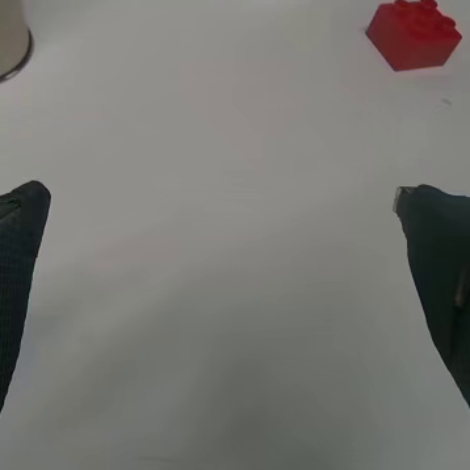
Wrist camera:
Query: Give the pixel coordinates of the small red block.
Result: <415, 34>
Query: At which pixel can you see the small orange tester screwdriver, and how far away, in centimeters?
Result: No small orange tester screwdriver in view
